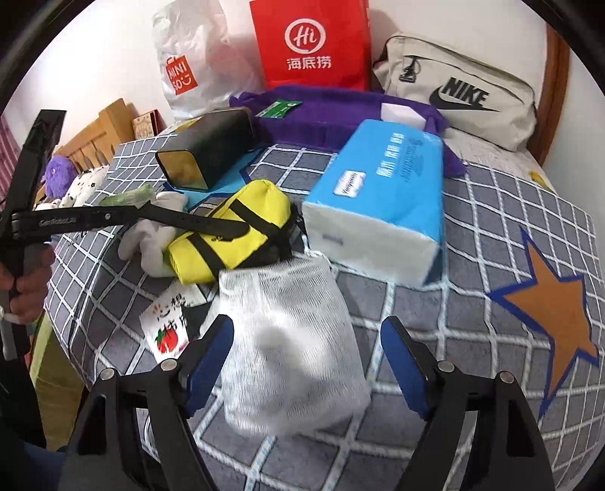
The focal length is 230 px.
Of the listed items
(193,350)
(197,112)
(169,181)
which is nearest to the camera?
(193,350)

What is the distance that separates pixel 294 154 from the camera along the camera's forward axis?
0.276 m

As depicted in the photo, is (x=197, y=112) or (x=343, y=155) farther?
(x=197, y=112)

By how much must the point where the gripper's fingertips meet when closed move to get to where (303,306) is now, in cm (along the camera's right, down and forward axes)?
(-0.4, -0.6, 1.0)

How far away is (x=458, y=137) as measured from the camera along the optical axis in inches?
11.86

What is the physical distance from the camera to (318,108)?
370mm

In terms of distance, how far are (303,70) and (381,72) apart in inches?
6.40

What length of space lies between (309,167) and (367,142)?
0.094 m

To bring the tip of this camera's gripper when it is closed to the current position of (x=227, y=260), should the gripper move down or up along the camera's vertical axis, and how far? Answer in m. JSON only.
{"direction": "up", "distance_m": 0.034}

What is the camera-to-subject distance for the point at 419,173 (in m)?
0.144

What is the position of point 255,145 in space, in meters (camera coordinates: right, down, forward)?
(-0.074, -0.159, 0.299)

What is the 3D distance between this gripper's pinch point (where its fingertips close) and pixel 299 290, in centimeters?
2.3

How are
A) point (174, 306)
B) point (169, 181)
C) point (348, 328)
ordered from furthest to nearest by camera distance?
point (169, 181) → point (174, 306) → point (348, 328)

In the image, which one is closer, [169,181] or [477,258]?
[477,258]

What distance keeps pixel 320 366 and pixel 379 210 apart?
96 mm

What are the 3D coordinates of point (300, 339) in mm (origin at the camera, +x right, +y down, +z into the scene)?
(-4, 48, 129)

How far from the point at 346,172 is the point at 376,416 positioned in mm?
154

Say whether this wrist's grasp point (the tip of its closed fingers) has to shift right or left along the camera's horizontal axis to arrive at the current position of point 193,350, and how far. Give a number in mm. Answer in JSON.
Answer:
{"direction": "left", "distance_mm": 44}

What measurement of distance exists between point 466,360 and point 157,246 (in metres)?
0.241

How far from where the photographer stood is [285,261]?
0.177 m

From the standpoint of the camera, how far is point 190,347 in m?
0.078

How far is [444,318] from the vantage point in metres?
0.132

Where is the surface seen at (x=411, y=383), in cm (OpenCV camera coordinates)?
(3.8, 4.6, 6.9)

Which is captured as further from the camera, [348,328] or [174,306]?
[174,306]

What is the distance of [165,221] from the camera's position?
18.8 cm

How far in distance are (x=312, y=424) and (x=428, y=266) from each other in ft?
0.386

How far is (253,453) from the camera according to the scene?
0.314 feet
